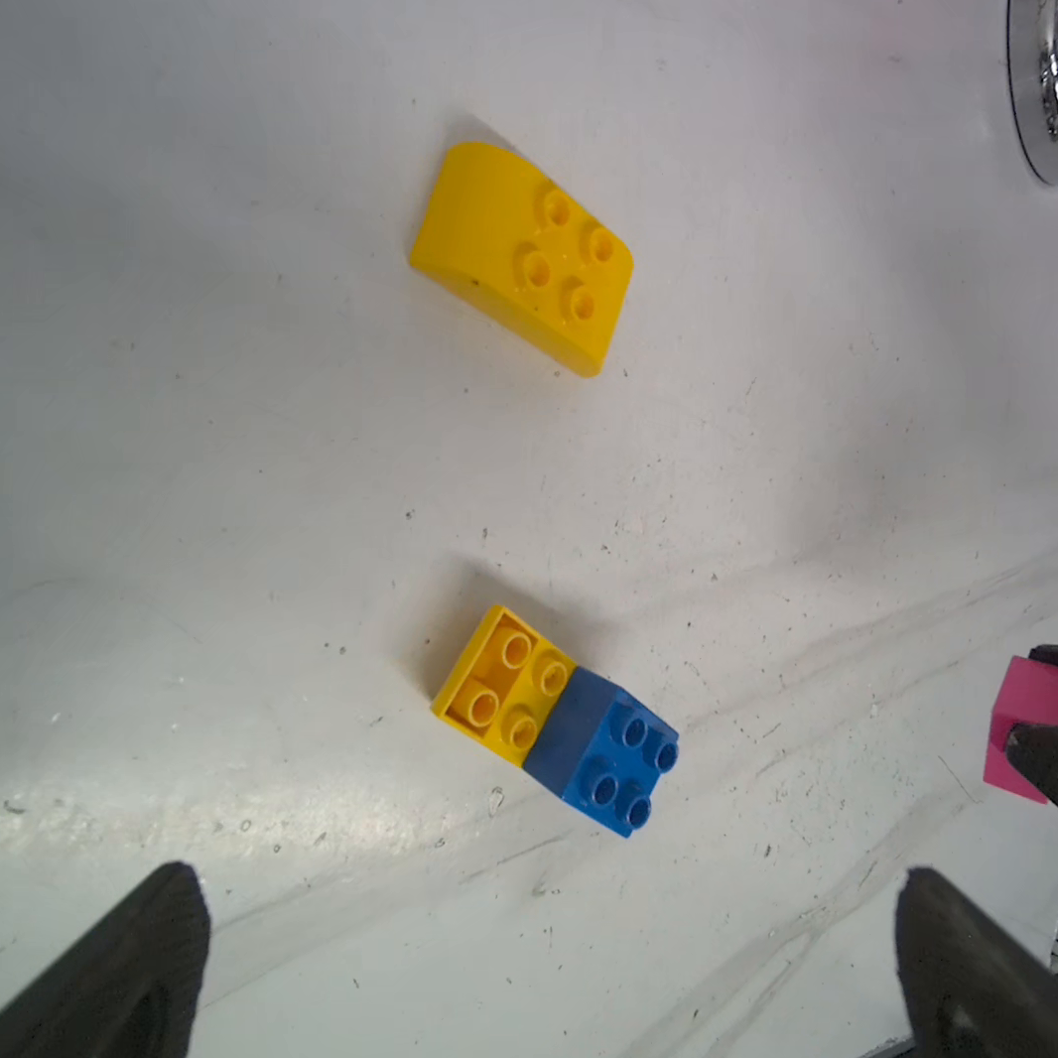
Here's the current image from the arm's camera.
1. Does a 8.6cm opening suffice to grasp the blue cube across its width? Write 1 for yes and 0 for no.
1
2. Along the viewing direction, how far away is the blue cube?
18.5cm
